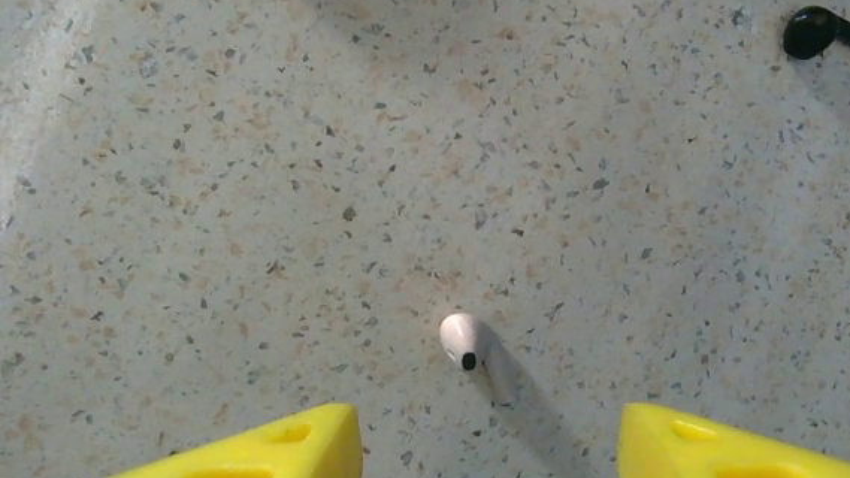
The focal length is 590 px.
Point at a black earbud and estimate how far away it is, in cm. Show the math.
Location: (822, 32)
Edge pixels: (826, 8), (826, 50)
Size in the image = 50 - 8 = 42 px
Actual size ≈ 1.3 cm
Depth = focal length · actual size / size in the image = 590 · 1.3 / 42 = 18.3 cm
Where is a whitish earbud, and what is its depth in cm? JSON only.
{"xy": [466, 344], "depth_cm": 15.2}
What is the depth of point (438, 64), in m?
0.164
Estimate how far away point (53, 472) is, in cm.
14.4
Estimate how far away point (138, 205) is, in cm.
14.7
